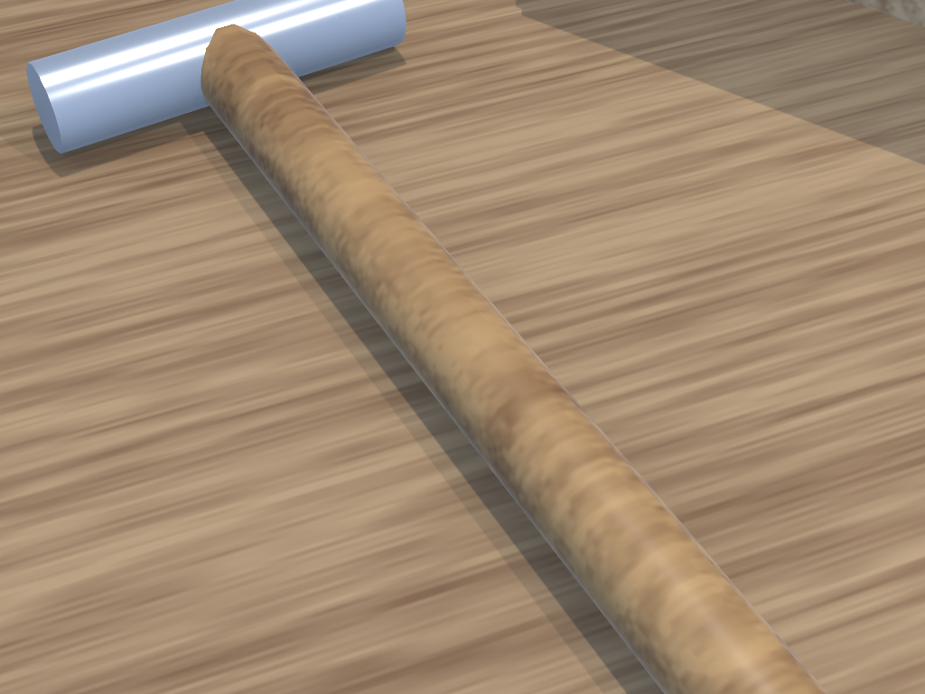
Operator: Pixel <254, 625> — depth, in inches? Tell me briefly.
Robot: Around 13.1 in.
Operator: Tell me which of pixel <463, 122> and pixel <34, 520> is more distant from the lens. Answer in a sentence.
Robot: It would be pixel <463, 122>.
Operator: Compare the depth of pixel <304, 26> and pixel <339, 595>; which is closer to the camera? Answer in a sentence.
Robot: Pixel <339, 595> is in front.
